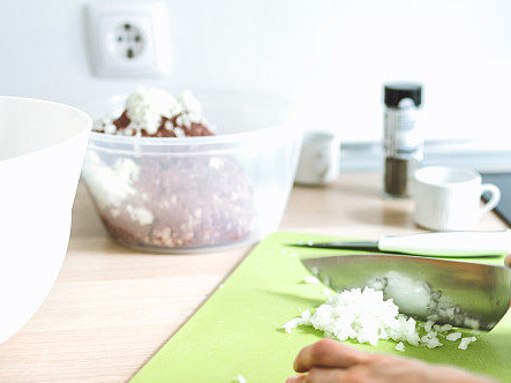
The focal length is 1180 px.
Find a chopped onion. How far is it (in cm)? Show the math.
Location: (373, 322)
Opposite edges: (287, 322), (474, 338)
Span in the image = √((474 − 287)² + (338 − 322)²) = 188 px
True span ≈ 14.5 cm
Depth = focal length × true span / span in the image = 1180 × 14.5 / 188 = 91.0 cm
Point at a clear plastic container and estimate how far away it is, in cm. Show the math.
Location: (196, 175)
Opposite edges: (95, 198), (298, 150)
Span in the image = √((298 − 95)² + (198 − 150)²) = 209 px
True span ≈ 18.6 cm
Depth = focal length × true span / span in the image = 1180 × 18.6 / 209 = 105.0 cm
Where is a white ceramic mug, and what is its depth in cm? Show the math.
Location: (451, 197)
Opposite edges: (414, 197), (500, 198)
Span in the image = √((500 − 414)² + (198 − 197)²) = 86 px
True span ≈ 8.2 cm
Depth = focal length × true span / span in the image = 1180 × 8.2 / 86 = 112.5 cm
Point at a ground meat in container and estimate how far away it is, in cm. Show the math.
Location: (168, 180)
Opposite edges: (106, 118), (231, 243)
Span in the image = √((231 − 106)² + (243 − 118)²) = 177 px
True span ≈ 15.7 cm
Depth = focal length × true span / span in the image = 1180 × 15.7 / 177 = 104.7 cm
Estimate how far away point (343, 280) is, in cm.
97.5
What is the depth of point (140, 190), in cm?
103.1
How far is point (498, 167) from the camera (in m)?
1.340
